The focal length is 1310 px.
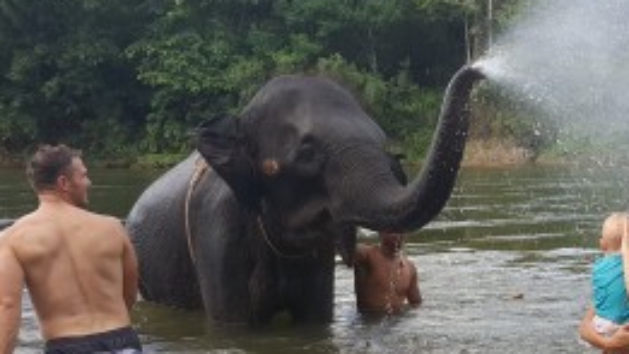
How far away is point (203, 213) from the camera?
950 centimetres

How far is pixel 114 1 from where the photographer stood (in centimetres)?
4862

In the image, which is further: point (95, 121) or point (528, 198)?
point (95, 121)

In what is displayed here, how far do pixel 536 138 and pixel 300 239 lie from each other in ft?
101

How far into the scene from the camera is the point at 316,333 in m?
9.01

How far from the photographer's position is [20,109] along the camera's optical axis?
49464 millimetres

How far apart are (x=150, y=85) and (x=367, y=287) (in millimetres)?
39572

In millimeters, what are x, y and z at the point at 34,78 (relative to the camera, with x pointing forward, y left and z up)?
(49254, 10193, 3624)

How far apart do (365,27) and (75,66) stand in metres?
10.6

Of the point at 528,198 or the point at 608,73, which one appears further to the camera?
the point at 608,73

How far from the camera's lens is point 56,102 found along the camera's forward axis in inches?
1967

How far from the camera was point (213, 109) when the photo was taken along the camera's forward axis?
154 feet

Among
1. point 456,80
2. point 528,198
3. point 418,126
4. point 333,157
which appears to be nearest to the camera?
point 456,80

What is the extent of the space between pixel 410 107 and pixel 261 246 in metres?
38.0

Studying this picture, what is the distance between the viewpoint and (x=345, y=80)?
945 centimetres

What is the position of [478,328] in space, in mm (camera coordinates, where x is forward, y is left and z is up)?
(8966, -1131, -1051)

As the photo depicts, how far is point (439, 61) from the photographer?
50321 millimetres

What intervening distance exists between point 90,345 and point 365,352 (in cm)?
205

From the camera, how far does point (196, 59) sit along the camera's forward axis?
152 ft

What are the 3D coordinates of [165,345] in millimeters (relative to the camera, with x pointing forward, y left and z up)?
(8750, 978, -1113)

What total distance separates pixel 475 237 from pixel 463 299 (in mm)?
5503

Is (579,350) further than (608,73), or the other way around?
(608,73)

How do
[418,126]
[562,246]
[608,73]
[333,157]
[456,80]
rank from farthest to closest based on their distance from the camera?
1. [418,126]
2. [608,73]
3. [562,246]
4. [333,157]
5. [456,80]
